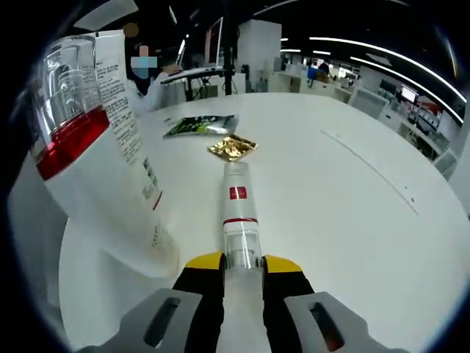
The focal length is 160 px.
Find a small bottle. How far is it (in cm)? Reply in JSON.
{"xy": [240, 220], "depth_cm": 12.0}
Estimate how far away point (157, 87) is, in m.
0.605
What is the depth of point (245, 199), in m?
0.140
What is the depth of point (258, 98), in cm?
55.3
